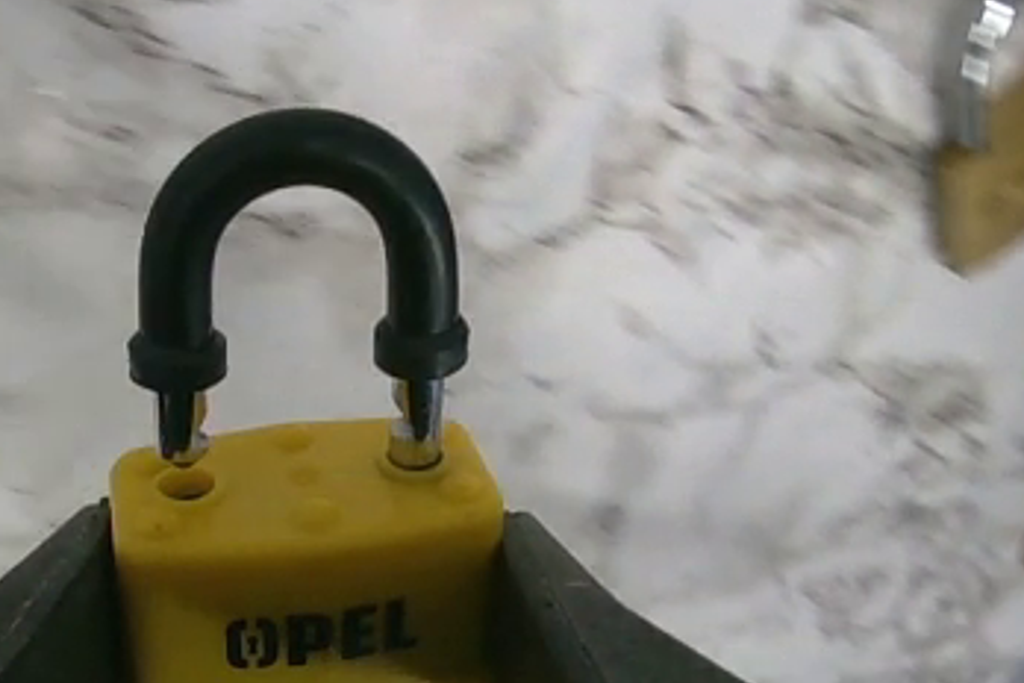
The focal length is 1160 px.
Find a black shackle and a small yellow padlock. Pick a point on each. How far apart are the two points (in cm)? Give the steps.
Black shackle: pixel (286, 148), depth ≈ 11.2 cm
Small yellow padlock: pixel (307, 566), depth ≈ 12.5 cm
Gap across the image ≈ 4.2 cm
Depth gap = 12.5 - 11.2 = 1.3 cm
Distance = √(gap across the image² + depth gap²) = √(4.2² + 1.3²) = 4.4 cm
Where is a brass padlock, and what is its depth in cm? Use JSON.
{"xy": [1019, 148], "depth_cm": 33.2}
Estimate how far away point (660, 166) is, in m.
0.281
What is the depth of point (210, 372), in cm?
12.4
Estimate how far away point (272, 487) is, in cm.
13.2
